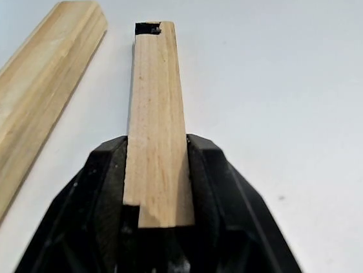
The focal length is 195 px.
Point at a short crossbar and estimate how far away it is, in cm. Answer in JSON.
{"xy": [155, 114], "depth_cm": 9.7}
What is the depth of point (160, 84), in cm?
10.8
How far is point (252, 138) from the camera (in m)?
0.10
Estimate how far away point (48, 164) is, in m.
0.10
